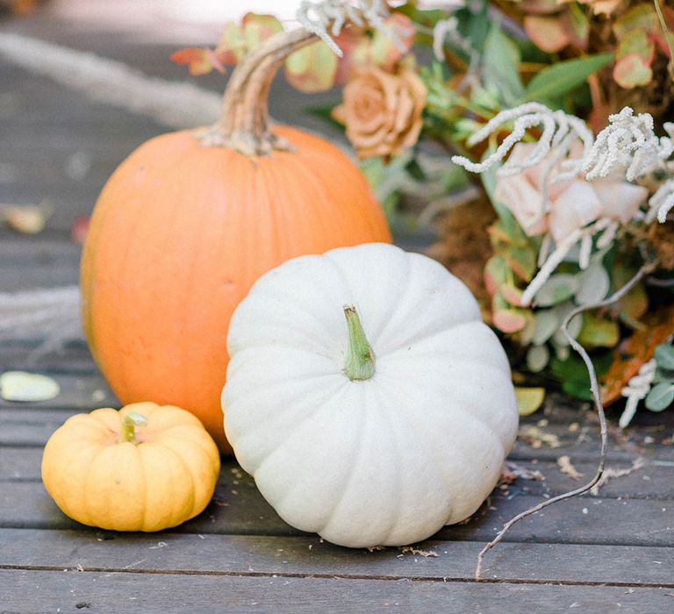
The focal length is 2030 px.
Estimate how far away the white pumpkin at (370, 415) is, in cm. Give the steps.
Edge pixels: (370, 243), (370, 546)
Real size ≈ 13.7 cm
Apparent size = 546 − 243 = 303 px
Depth = focal length × real size ÷ apparent size = 2030 × 13.7 ÷ 303 = 91.8 cm
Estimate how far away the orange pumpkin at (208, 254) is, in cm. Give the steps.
Edge pixels: (317, 37), (86, 335)
Real size ≈ 18.6 cm
Apparent size = √((317 − 86)² + (335 − 37)²) = 377 px
Depth = focal length × real size ÷ apparent size = 2030 × 18.6 ÷ 377 = 100.2 cm
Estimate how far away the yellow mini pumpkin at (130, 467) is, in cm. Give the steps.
Edge pixels: (40, 467), (220, 467)
Real size ≈ 8.1 cm
Apparent size = 220 − 40 = 180 px
Depth = focal length × real size ÷ apparent size = 2030 × 8.1 ÷ 180 = 91.3 cm
